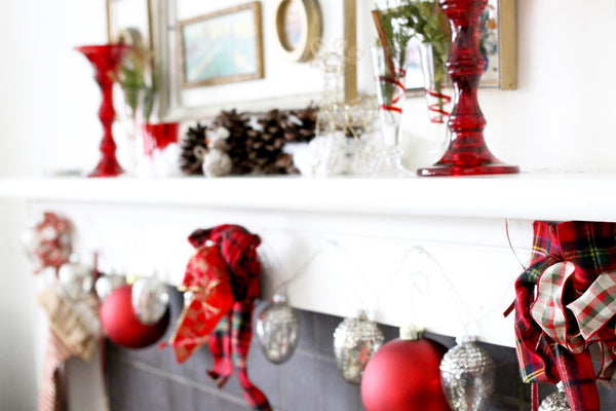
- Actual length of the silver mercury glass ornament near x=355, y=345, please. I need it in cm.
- 8.7 centimetres end to end.
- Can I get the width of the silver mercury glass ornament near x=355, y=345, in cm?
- About 5.3 centimetres.
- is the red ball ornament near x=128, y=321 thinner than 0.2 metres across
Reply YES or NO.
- YES.
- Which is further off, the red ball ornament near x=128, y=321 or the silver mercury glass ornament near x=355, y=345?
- The red ball ornament.
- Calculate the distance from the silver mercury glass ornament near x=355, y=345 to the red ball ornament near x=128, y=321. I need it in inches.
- Just about 17.1 inches.
